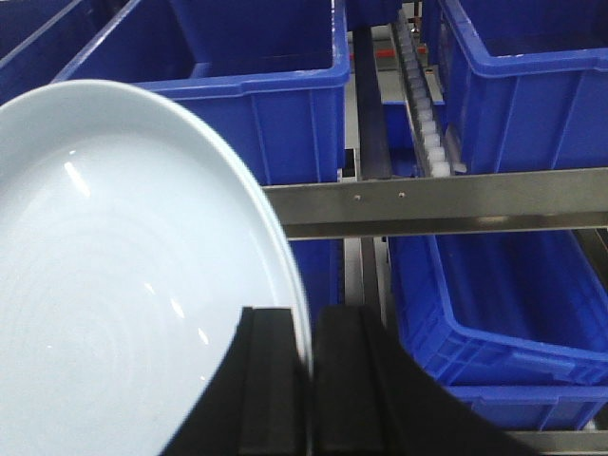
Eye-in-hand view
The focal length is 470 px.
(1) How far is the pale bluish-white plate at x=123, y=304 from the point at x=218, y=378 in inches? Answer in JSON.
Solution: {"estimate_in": 3.0}
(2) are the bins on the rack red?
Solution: no, they're blue
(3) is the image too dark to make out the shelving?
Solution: no, the shelving is clear
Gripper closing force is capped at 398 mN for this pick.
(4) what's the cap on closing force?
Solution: 398 mN
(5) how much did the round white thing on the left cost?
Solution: Can't tell its cost from a photo.
